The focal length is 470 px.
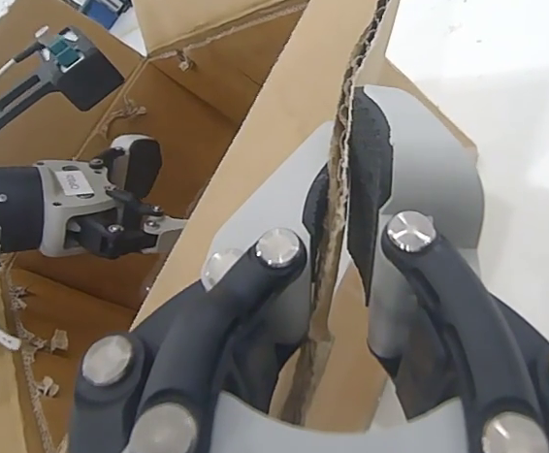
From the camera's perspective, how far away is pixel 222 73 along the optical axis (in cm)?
38.6

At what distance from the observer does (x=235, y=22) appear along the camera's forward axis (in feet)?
0.993

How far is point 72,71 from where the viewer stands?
0.933 ft

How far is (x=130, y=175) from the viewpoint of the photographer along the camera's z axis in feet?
1.356

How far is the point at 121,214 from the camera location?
0.334m

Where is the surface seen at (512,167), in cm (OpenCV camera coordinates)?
(14.7, -3.3, 27.5)

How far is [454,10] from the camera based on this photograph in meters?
0.380

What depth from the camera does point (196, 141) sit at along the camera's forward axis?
1.569 feet

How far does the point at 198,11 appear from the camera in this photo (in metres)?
0.333

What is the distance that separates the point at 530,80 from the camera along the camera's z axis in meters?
0.288
